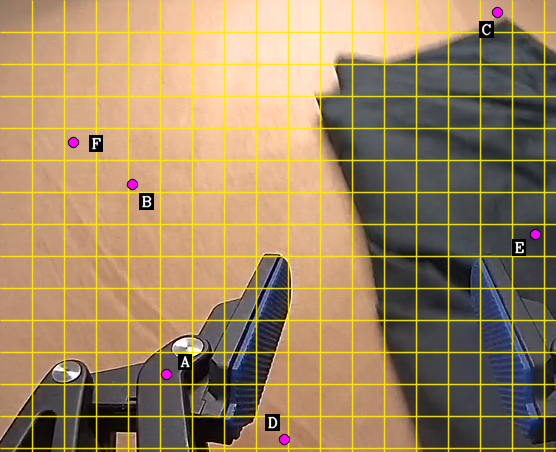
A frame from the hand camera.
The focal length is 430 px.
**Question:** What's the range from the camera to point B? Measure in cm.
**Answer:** In this image, the depth of point B is roughly 21.0 centimeters.

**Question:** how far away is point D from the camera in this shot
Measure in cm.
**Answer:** By my estimate, point D is 15.4 centimeters from the camera.

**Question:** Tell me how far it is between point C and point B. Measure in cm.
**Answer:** Point C and point B are 32.9 centimeters apart.

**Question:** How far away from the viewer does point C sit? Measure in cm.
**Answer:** Point C is at a depth of 31.1 centimeters.

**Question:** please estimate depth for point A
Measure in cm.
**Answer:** Point A appears at a camera distance of 7.6 centimeters.

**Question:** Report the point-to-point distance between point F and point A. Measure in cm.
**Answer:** The estimated distance from point A to point F is 18.7 centimeters.

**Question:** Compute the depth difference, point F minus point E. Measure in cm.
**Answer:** Point F is more remote from the camera than point E by 4.3 centimeters.

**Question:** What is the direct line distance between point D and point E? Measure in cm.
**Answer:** Point D and point E sit about 14.5 centimeters from each other.

